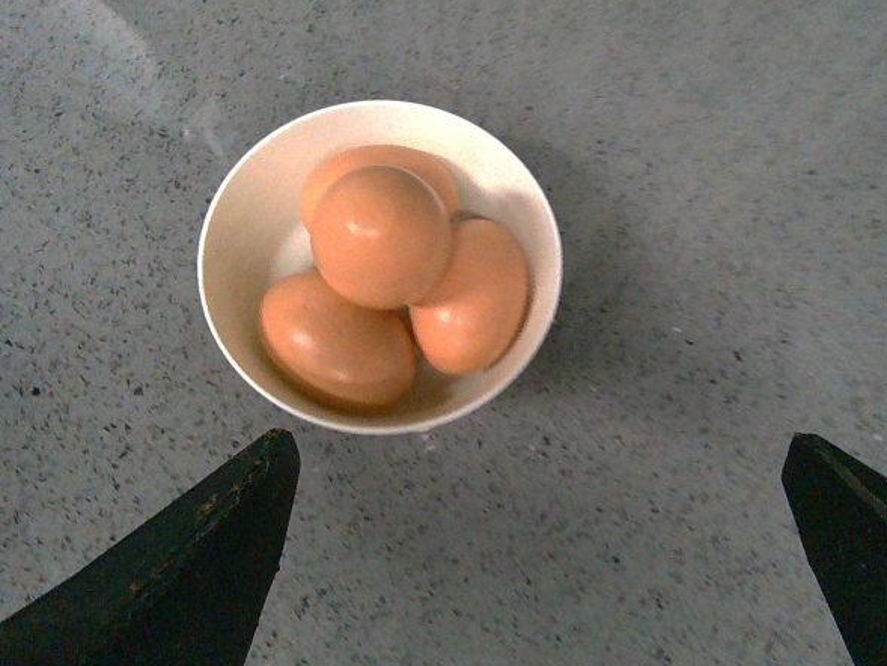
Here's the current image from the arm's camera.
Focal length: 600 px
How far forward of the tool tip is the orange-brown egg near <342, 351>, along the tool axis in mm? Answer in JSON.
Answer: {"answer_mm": 82}
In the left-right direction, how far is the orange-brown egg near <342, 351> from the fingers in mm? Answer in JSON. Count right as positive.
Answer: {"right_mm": -52}
